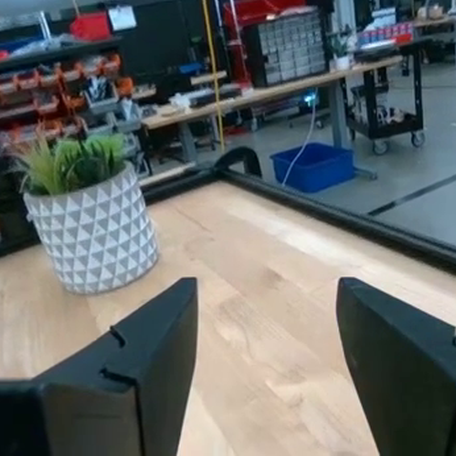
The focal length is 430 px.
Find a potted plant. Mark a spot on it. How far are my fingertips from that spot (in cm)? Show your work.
Where the fingertips would meet: at (266, 292), depth ≈ 10.9 cm
Potted plant: at (83, 198), depth ≈ 45.1 cm
Forward = object depth - fingertip depth = 45.1 - 10.9 = 34.2 cm
Right of the fingertips ≈ -16.0 cm
Down from the fingertips ≈ -4.1 cm
Total distance = √(forward² + right² + down²) = √(34.2² + (-16.0)² + (-4.1)²) = 38.0 cm
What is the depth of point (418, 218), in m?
2.170
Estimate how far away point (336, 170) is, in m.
2.820
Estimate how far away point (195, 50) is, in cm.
362.0
